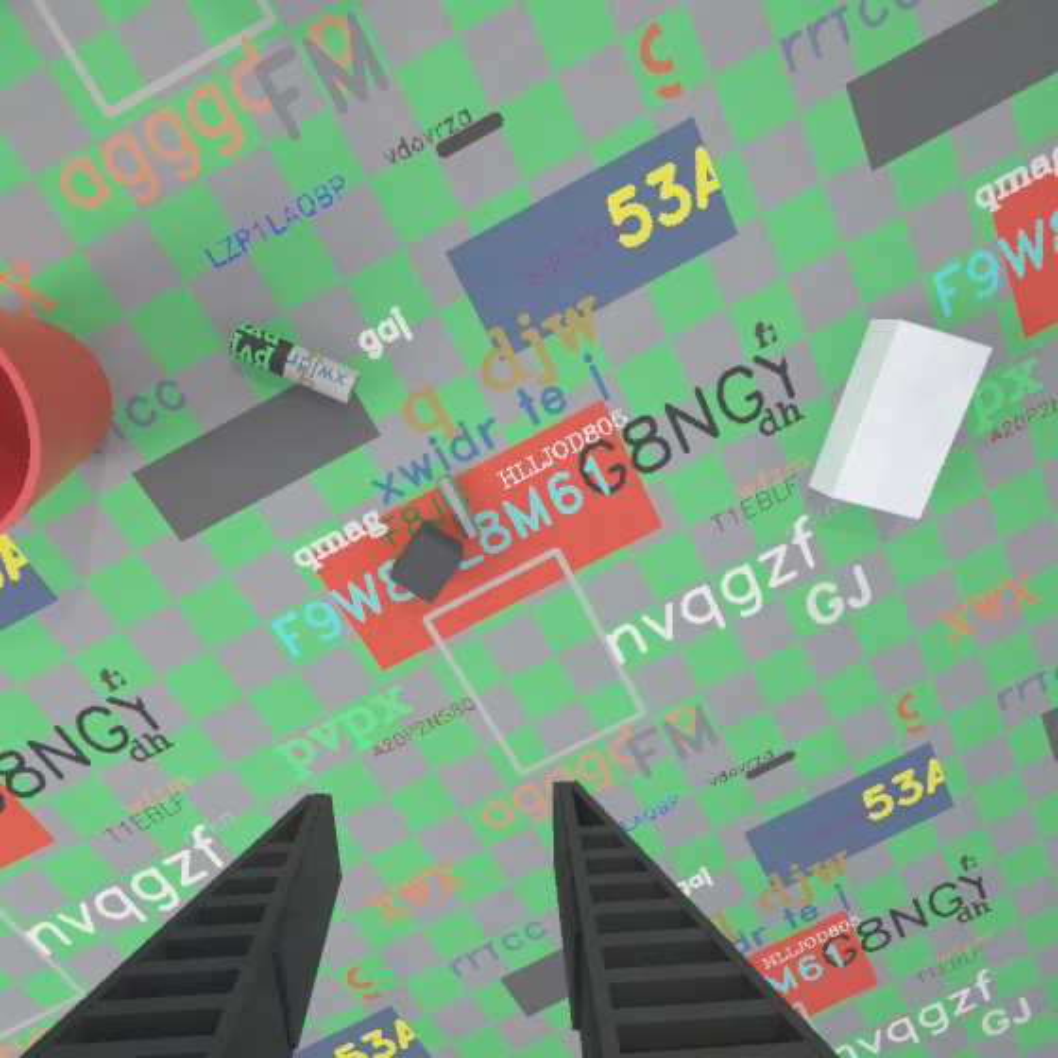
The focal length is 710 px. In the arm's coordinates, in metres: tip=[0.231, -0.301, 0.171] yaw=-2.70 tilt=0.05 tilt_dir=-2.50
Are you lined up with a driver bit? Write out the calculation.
Driver bit: pixel (458, 505)
Where the gripper would land: (451, 492)
Offset right in the image ≈ 0.002 m
Offset up in the image ≈ -0.007 m
Image right, in the arm's axes = (cos(yaw), sin(yaw)) = (cos(-2.70), sin(-2.70)) = (-0.904, -0.427)
Image up, in the arm's axes = (-sin(yaw), cos(yaw)) = (0.427, -0.904)
Move = offset right * image right + offset up * image up = 0.002 * (-0.904, -0.427) + (-0.007) * (0.427, -0.904) = (-0.005, 0.005) m
Target = tip + move = (0.231, -0.301) + (-0.005, 0.005) = (0.226, -0.296) m
Distance to move = sqrt((-0.005)^2 + 0.005^2) = 0.007 m
Lined up (within 0.02 m)? 0.007 < 0.02, so yes
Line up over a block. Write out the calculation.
Block: pixel (427, 562)
Where the gripper would land: (451, 492)
Offset right in the image ≈ -0.012 m
Offset up in the image ≈ -0.028 m
Image right, in the arm's axes = (cos(yaw), sin(yaw)) = (cos(-2.70), sin(-2.70)) = (-0.904, -0.427)
Image up, in the arm's axes = (-sin(yaw), cos(yaw)) = (0.427, -0.904)
Move = offset right * image right + offset up * image up = -0.012 * (-0.904, -0.427) + (-0.028) * (0.427, -0.904) = (-0.001, 0.030) m
Target = tip + move = (0.231, -0.301) + (-0.001, 0.030) = (0.230, -0.271) m
Distance to move = sqrt((-0.001)^2 + 0.030^2) = 0.030 m
Lined up before the move (within 0.02 m)? 0.030 >= 0.02, so no
